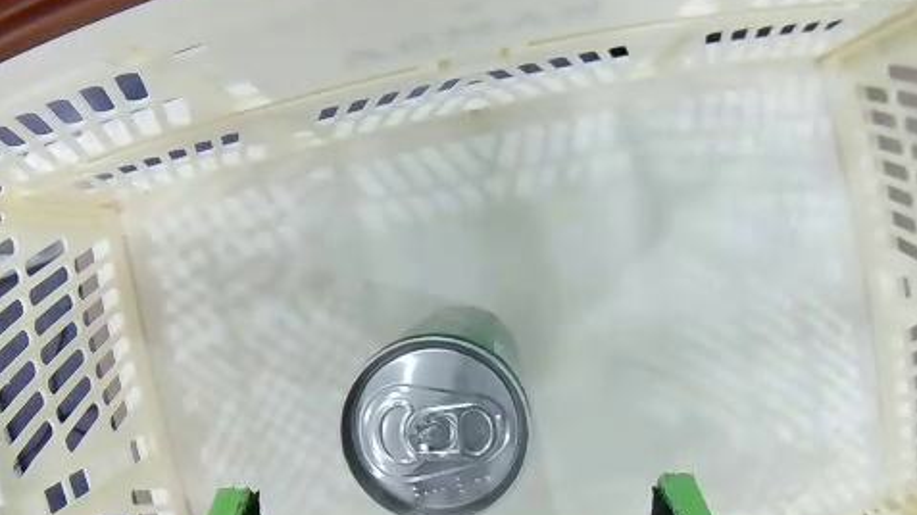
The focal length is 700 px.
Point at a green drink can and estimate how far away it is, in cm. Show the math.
Position in the image: (435, 408)
Edge pixels: (343, 414), (527, 414)
Apparent size = 527 - 343 = 184 px
Real size ≈ 5.0 cm
Depth = focal length * real size / apparent size = 700 * 5.0 / 184 = 19.0 cm
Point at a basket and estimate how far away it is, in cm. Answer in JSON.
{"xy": [714, 112], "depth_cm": 30.2}
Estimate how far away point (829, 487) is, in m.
0.311
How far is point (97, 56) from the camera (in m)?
0.137
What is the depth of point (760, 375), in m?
0.309
